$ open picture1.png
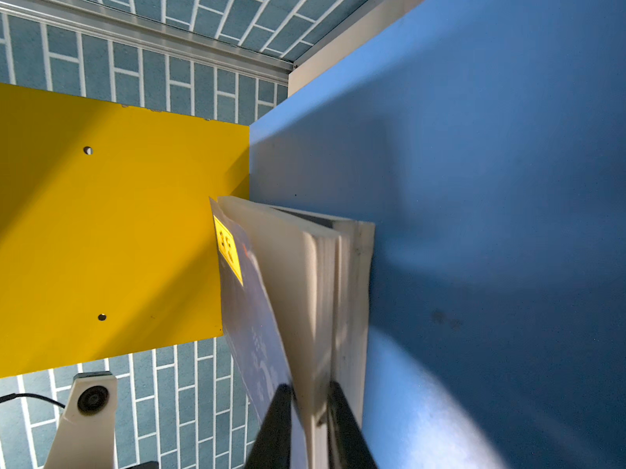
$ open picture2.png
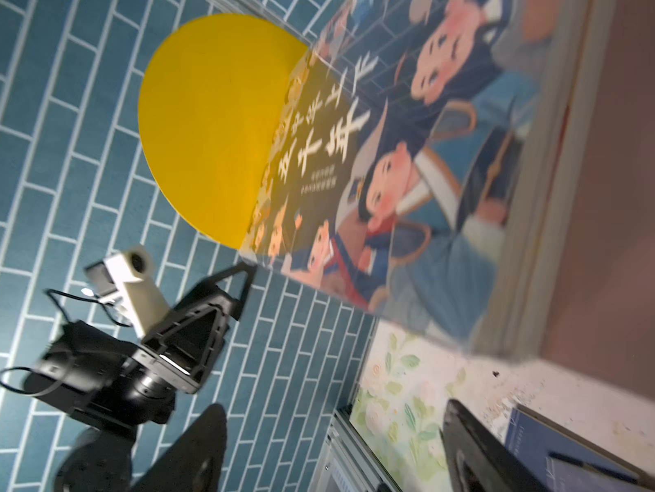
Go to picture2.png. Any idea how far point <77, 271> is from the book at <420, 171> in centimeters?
58.2 centimeters.

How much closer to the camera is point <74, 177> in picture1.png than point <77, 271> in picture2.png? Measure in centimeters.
26.3 centimeters.

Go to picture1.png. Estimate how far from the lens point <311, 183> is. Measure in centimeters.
15.7 centimeters.

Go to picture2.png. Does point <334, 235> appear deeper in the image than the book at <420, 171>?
Yes.

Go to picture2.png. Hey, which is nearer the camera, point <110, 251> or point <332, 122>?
Point <332, 122>.

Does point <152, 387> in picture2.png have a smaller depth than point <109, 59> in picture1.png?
Yes.

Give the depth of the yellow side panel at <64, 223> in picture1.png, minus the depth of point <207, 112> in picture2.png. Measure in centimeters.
-4.8 centimeters.

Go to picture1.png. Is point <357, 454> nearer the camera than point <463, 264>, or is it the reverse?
Point <357, 454>.

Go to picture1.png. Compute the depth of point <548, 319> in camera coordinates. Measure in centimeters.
6.3 centimeters.

